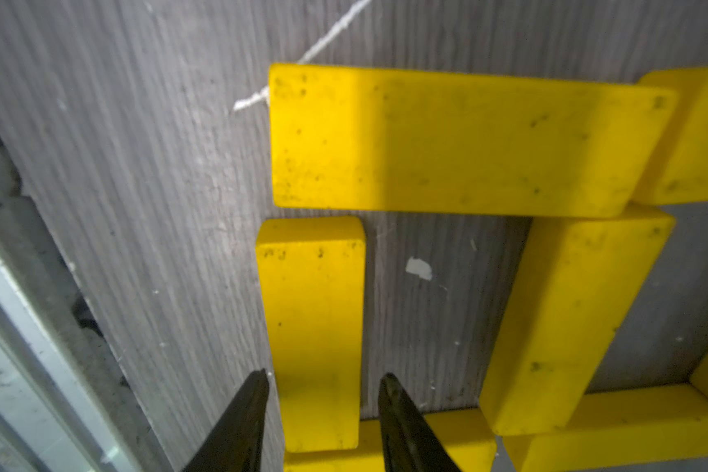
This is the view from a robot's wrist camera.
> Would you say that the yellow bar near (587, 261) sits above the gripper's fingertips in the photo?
yes
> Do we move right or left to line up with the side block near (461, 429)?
right
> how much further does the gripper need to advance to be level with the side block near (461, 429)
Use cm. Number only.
0.8
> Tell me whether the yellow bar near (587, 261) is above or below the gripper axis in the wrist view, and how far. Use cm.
4.7 up
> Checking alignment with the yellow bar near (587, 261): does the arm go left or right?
right
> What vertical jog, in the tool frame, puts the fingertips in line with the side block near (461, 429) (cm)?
3.8 down
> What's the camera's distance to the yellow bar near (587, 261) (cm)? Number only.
7.5
